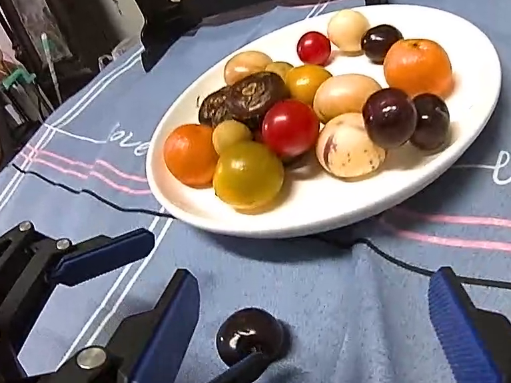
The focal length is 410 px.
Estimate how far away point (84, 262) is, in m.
0.170
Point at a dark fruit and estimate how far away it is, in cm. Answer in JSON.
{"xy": [390, 115], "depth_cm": 20.5}
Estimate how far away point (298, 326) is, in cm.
18.6
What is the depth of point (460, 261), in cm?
17.9
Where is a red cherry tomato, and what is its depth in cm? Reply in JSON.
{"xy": [290, 124], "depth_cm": 22.7}
